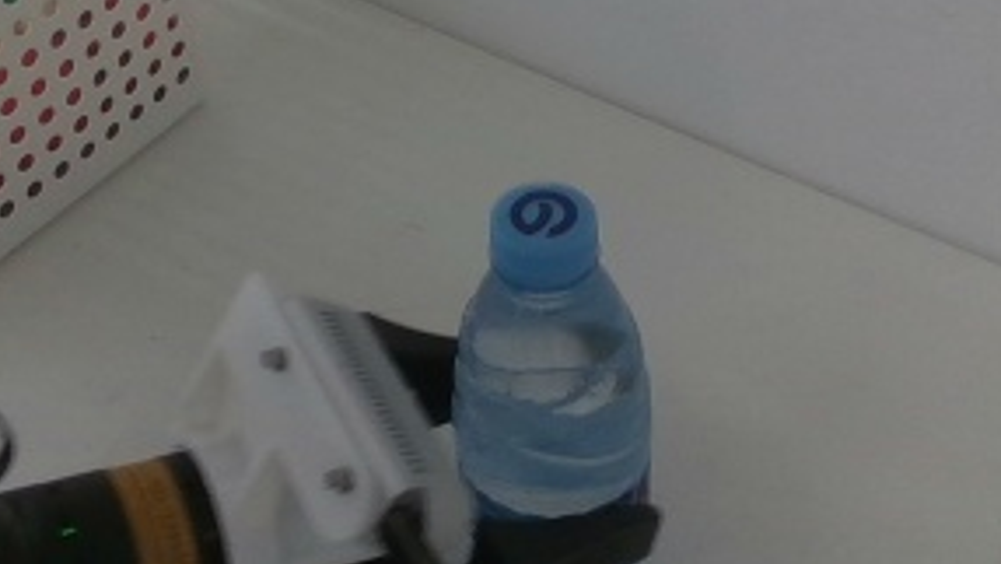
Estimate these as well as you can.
### The bottle at x=554, y=390: how wide?
1) 54 mm
2) 26 mm
1

